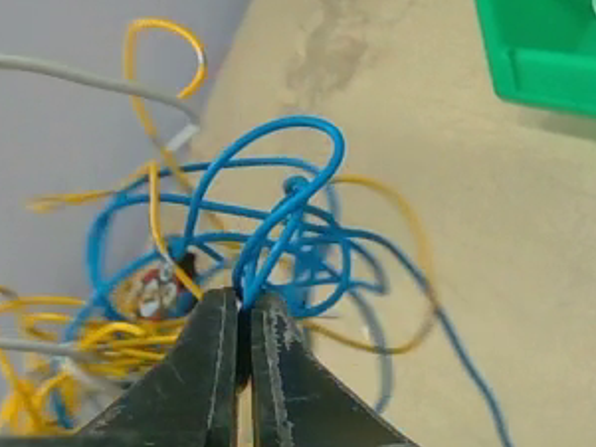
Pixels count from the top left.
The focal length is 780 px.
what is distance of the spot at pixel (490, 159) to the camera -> 0.415 m
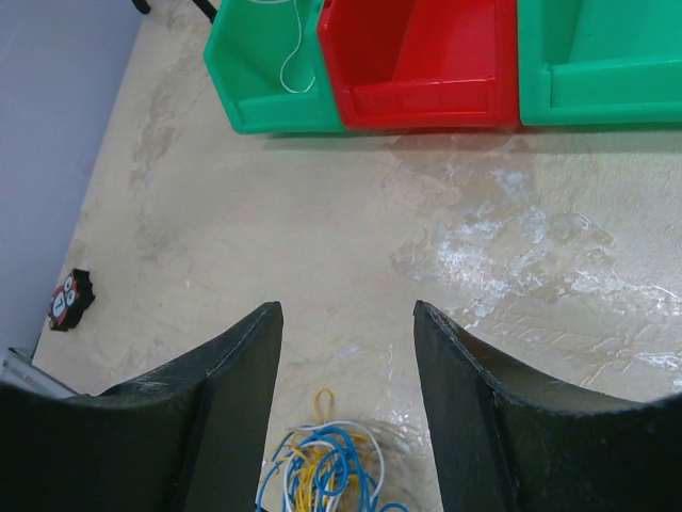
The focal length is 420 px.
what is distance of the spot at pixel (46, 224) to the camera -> 0.590 m
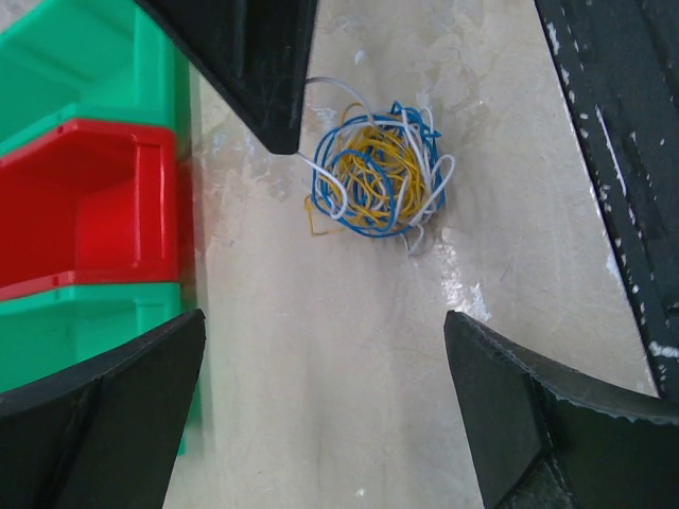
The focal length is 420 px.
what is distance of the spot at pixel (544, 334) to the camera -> 0.210 m
